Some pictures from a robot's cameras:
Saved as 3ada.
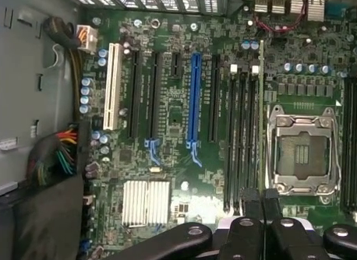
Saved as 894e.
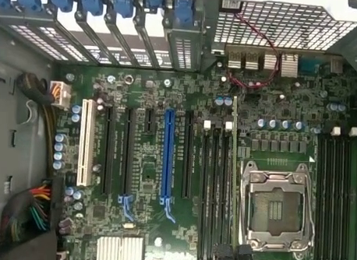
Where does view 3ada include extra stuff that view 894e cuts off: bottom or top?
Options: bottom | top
bottom
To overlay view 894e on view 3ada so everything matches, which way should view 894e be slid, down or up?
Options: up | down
up
